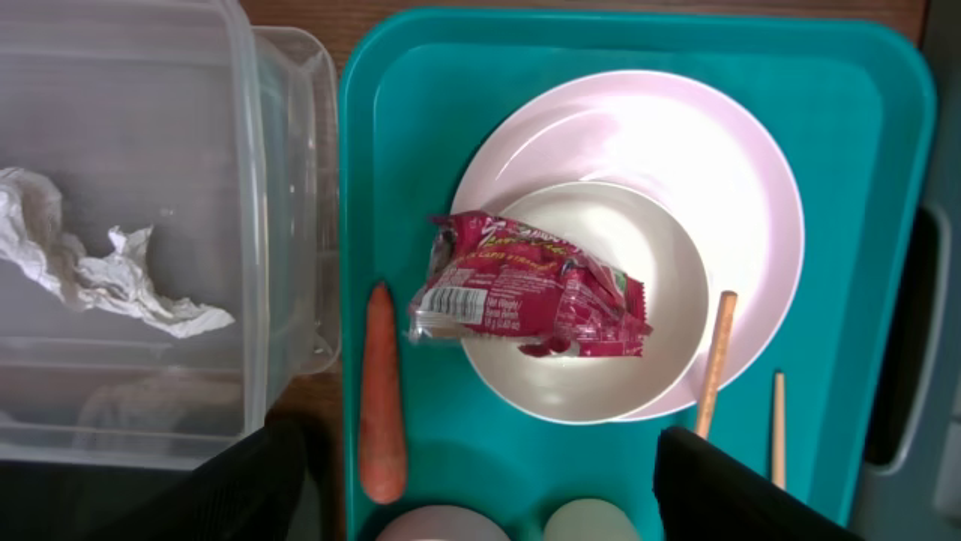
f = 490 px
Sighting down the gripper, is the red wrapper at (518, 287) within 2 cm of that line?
nope

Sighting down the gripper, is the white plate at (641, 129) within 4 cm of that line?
nope

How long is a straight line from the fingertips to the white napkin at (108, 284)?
About 27.0 cm from the white napkin at (108, 284).

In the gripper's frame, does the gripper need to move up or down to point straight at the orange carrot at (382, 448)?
Shift down.

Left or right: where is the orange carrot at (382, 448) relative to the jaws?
Should be left.

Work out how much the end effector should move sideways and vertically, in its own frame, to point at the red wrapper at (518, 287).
To line the gripper up with the red wrapper at (518, 287) in its own frame, it should move 1.8 cm right and 3.4 cm down.

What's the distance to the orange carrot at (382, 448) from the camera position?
27.7 cm or so.

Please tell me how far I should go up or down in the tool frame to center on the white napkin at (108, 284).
Shift 5.2 cm down.

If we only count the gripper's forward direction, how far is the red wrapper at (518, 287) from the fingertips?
About 12.9 cm.

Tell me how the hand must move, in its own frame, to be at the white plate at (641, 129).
You'd move 8.5 cm right, 2.7 cm up and 19.3 cm forward.

